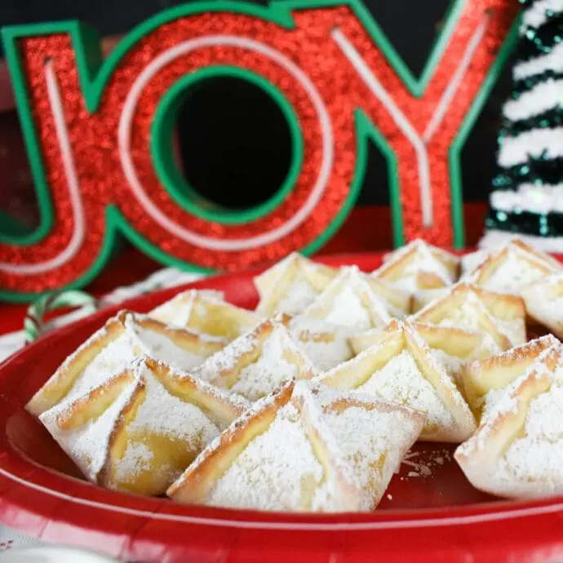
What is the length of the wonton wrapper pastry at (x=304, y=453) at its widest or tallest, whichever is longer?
around 6.0 cm
